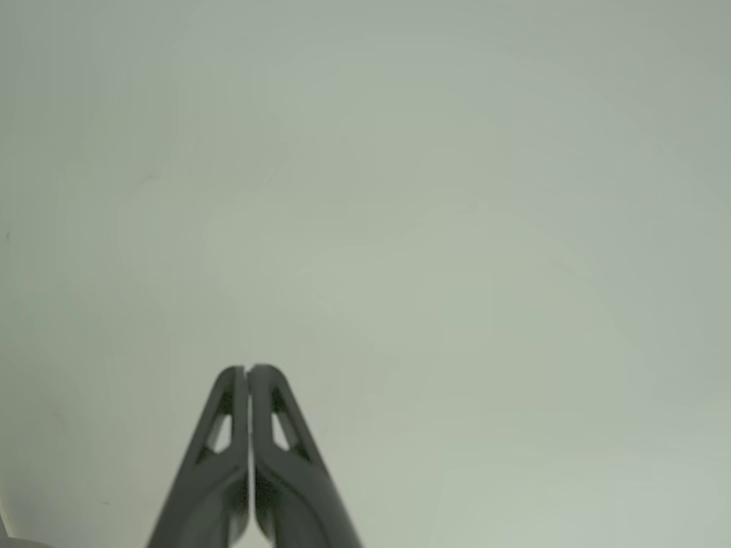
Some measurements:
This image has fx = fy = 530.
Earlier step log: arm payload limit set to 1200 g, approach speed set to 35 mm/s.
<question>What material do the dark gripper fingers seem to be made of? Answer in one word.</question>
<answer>Plastic</answer>
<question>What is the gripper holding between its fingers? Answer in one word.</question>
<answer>Nothing</answer>
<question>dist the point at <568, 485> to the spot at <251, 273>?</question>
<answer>Around 0.640 meters.</answer>
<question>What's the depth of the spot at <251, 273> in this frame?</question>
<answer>Around 0.673 meters.</answer>
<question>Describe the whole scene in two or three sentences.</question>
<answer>A dark grey gripper with two closed fingers reaches in from the bottom of the view. Behind it is a plain, pale greenish-grey surface with a few faint marks. No separate objects are plain to see on the surface.</answer>
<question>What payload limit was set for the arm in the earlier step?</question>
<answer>1200 g</answer>
